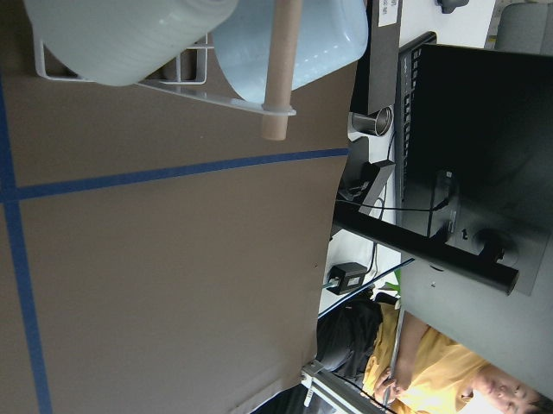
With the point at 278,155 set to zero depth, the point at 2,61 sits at -0.212 m.
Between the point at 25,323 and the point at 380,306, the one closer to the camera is the point at 25,323.
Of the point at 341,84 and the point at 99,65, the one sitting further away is the point at 341,84.
